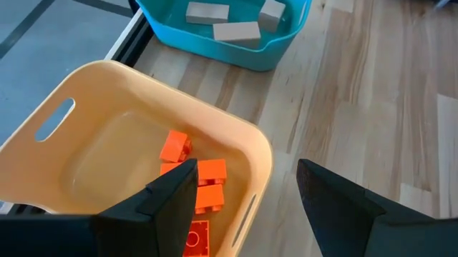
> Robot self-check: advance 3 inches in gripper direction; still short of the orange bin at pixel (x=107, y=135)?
Yes.
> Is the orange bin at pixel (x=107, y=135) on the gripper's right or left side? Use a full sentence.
Horizontally, the orange bin at pixel (x=107, y=135) is offset from the gripper to the left.
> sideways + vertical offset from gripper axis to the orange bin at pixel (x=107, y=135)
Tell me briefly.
Move the gripper 6.1 inches left and 1.7 inches down.
